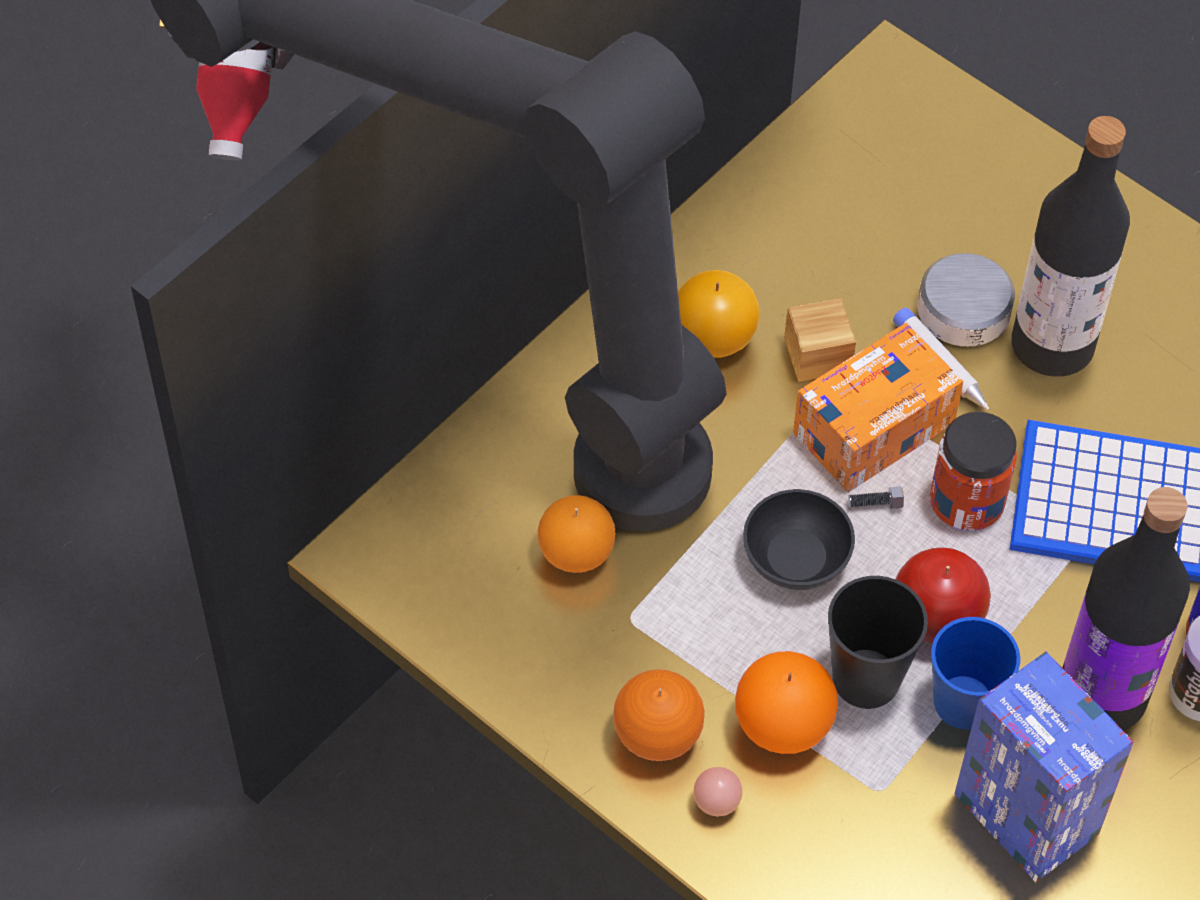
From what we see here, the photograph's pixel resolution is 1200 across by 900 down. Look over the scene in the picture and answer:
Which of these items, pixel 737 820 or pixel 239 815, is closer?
pixel 737 820

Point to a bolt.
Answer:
(879, 498)

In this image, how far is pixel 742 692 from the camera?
2278 mm

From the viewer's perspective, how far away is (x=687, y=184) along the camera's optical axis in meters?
2.89

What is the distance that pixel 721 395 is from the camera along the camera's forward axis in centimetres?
235.0

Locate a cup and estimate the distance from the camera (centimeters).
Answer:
[876, 634], 234.2 centimeters

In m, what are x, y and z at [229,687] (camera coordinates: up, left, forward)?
(-0.232, 0.362, 2.745)

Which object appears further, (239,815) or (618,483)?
(239,815)

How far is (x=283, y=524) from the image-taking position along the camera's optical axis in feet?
8.58

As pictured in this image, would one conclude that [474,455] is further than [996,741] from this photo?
Yes

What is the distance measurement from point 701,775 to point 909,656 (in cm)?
19.3

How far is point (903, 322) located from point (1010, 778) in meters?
0.51

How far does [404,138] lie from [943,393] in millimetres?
511

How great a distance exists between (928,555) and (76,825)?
106.7 cm

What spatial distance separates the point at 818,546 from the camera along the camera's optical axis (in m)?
2.42

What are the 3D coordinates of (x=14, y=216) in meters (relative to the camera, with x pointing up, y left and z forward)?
(0.280, 0.702, 3.374)

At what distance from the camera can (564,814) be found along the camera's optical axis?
2.96m

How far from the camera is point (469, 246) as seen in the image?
257.9 cm

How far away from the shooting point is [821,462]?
246.2 centimetres
